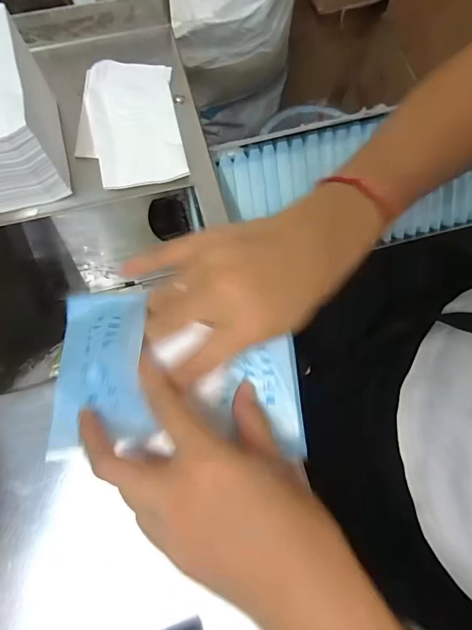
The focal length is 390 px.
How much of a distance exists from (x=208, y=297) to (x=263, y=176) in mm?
194

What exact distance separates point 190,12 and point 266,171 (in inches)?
20.65

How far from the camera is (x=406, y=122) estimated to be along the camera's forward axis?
265 mm

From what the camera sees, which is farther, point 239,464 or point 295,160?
point 295,160

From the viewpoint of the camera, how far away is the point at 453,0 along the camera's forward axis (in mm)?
812

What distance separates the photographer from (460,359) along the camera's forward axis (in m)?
0.339

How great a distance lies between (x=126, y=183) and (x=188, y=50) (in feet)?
1.331

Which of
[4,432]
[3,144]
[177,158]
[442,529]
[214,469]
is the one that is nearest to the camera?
[214,469]

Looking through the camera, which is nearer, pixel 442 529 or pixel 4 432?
pixel 4 432

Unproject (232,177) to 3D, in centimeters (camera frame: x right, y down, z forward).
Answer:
(-0.5, -13.0, 36.1)

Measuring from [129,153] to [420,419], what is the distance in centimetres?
31.6

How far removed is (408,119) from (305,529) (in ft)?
0.839

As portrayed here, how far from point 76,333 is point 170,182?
135 mm

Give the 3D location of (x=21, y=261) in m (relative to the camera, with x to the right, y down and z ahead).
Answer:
(-0.234, -0.060, 0.407)

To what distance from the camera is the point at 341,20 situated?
870 millimetres

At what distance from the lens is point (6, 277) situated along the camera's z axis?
0.398 metres

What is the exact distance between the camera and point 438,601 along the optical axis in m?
0.398

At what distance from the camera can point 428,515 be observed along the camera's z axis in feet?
1.108

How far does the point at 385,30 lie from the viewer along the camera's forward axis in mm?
864

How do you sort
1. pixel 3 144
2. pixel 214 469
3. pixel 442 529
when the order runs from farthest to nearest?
pixel 442 529 > pixel 3 144 > pixel 214 469

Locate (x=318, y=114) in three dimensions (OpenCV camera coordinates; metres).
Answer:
(0.184, -0.464, 0.892)

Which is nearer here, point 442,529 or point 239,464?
point 239,464

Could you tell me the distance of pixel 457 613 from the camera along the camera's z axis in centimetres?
39.3
